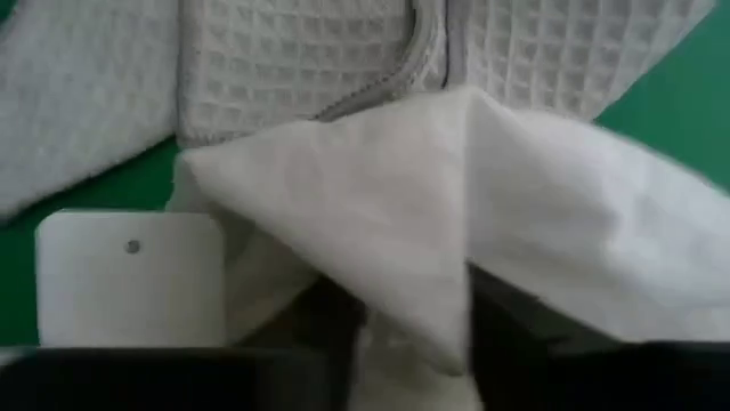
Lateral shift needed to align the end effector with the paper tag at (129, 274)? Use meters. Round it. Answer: left by 0.06m
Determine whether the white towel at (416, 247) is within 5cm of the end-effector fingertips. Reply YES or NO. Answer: YES
